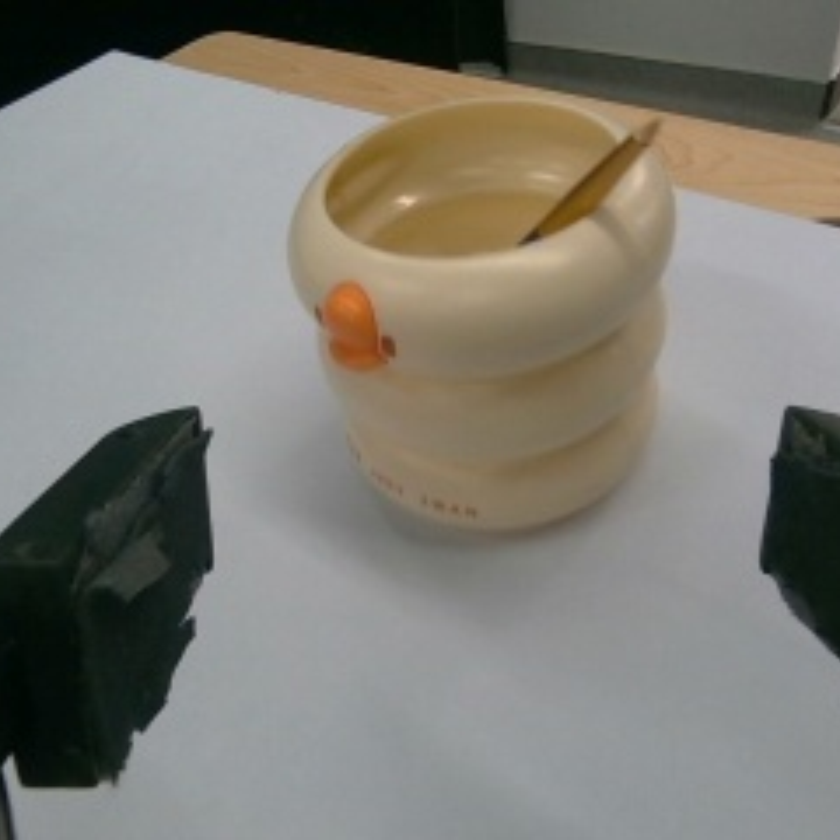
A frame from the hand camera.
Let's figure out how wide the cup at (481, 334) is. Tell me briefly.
Around 9.4 cm across.
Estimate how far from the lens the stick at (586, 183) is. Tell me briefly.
The stick at (586, 183) sits about 18.9 cm away.
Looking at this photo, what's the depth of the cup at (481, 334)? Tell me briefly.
Close to 17.4 cm.
